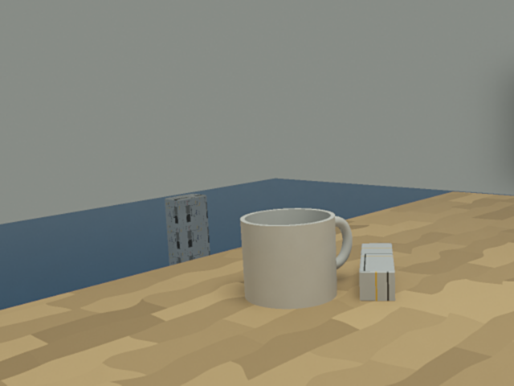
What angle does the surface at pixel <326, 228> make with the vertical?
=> About 0 deg
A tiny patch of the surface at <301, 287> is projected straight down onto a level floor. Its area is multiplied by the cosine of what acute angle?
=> About 90 deg
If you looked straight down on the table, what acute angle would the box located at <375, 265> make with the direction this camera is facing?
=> About 11 deg
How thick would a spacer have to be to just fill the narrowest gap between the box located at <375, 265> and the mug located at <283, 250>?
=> About 1.0 cm
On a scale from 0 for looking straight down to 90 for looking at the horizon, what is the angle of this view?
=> About 82 deg
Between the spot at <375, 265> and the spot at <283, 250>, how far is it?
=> About 9.2 cm
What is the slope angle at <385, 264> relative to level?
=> About 0 deg
